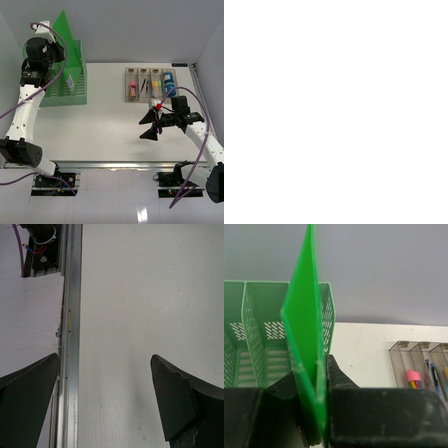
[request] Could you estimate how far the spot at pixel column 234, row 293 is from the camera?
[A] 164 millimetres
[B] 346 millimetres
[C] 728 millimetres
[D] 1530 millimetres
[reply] B
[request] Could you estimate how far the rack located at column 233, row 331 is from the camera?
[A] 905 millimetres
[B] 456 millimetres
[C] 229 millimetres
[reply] B
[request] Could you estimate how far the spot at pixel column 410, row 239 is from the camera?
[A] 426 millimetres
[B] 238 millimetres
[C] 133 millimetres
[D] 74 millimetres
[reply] A
